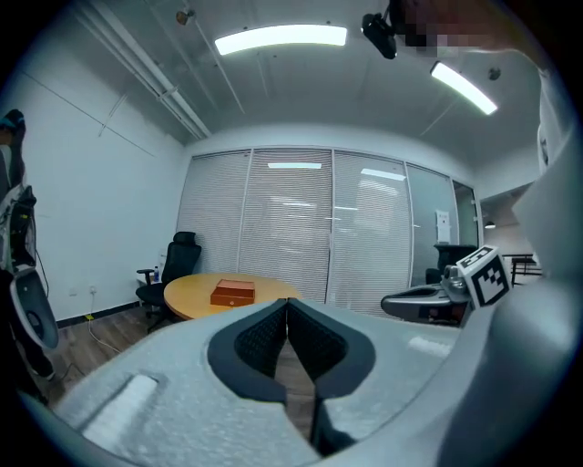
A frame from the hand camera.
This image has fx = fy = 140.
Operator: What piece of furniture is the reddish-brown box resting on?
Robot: On the round wooden table.
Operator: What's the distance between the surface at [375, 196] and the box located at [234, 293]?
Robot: ~6.2 feet
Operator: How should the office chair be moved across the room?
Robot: Hold it by the backrest or armrests and roll it slowly, keeping clear of the cable on the floor.
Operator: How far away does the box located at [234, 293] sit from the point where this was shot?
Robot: ~2.7 feet
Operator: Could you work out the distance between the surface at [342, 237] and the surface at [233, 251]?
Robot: ~4.5 feet
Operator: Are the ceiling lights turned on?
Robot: Yes, they are lit.
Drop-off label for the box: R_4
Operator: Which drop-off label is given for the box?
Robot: The drop-off label for the box is R_4.
